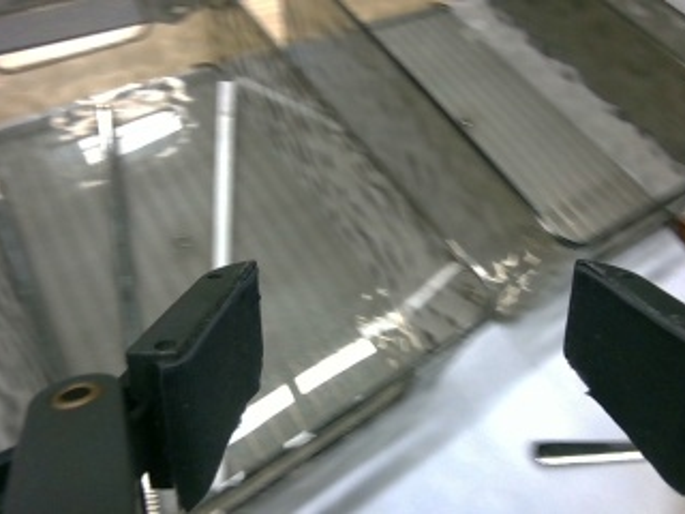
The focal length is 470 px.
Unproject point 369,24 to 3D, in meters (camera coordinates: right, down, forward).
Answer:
(0.022, -0.182, 0.362)

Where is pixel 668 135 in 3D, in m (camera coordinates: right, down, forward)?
(0.193, -0.072, 0.258)

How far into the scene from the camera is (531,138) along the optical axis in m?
0.306

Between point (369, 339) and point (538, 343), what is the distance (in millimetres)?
86

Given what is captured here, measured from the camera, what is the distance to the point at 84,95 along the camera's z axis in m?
0.300

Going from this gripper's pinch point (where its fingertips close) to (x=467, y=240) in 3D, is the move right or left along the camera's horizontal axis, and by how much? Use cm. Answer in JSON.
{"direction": "right", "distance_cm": 4.3}

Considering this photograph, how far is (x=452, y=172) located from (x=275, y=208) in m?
0.101

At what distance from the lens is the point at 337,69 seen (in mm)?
277

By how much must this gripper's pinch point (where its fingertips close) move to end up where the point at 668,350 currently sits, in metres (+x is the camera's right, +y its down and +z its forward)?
(0.033, 0.007, -0.044)

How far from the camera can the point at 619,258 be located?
25.8 cm

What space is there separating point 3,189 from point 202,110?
0.115 meters

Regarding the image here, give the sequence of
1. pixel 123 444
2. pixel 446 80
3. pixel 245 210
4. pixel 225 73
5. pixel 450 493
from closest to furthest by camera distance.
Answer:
pixel 123 444 < pixel 450 493 < pixel 245 210 < pixel 225 73 < pixel 446 80

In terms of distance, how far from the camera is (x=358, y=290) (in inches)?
9.36

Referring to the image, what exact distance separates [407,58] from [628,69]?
0.491ft

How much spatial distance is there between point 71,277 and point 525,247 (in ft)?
0.696

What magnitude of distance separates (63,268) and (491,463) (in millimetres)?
221

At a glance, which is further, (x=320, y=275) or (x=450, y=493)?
(x=320, y=275)

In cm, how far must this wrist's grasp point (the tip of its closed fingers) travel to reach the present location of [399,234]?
8.5

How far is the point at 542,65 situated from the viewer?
1.055ft

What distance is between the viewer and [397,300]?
22.8 centimetres

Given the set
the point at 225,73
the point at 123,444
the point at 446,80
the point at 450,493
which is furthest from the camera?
the point at 446,80

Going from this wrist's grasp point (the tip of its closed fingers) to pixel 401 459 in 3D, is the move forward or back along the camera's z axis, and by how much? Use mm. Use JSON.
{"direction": "forward", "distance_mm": 85}

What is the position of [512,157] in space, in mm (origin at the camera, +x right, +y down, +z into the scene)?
(111, -65, 295)

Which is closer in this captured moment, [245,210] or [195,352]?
[195,352]

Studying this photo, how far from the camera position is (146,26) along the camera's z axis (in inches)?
11.33

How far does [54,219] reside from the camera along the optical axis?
252 millimetres
